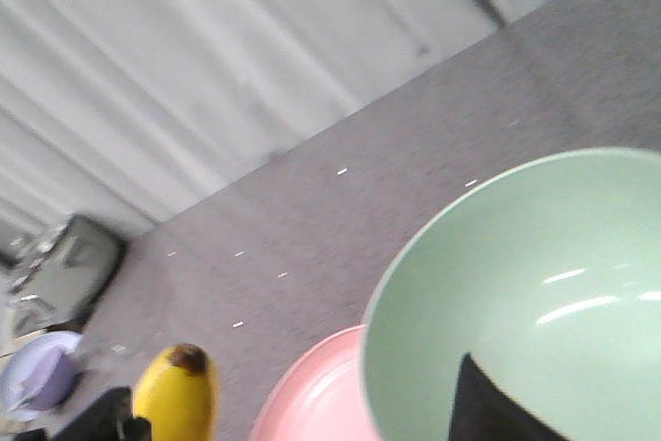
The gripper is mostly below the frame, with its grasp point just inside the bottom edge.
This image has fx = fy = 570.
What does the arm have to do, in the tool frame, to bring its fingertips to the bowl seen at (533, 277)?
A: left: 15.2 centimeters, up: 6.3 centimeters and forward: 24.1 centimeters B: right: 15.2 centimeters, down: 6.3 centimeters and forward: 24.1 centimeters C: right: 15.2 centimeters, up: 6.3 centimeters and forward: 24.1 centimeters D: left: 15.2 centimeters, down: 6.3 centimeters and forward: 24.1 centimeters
B
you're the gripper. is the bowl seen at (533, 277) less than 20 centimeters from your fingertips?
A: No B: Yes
A
